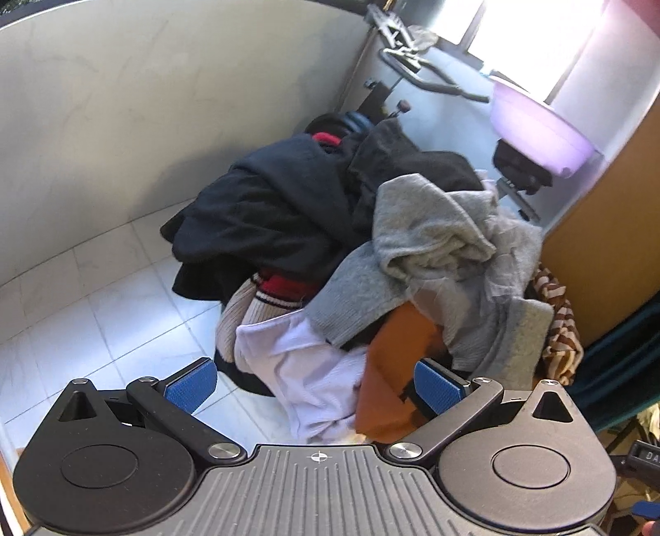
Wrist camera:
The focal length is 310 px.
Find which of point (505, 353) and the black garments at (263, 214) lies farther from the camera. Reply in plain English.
The black garments at (263, 214), it's more distant.
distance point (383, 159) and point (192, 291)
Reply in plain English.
Just about 37.1 cm.
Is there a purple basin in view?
Yes, at the upper right.
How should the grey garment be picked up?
Pinch a raised fold near its top and lift slowly so the other clothes don't come along with it.
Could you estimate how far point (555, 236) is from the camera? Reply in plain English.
60.5 cm or so.
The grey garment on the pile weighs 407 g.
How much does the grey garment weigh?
The grey garment weighs 407 g.
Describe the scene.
A large heap of clothes in dark, grey, white and rust-brown colours sits in a room with a pale tiled floor. Behind it are what looks like exercise bike handlebars, a light purple basin and a bright window. A gripper with two blue-padded jaws is in the foreground.
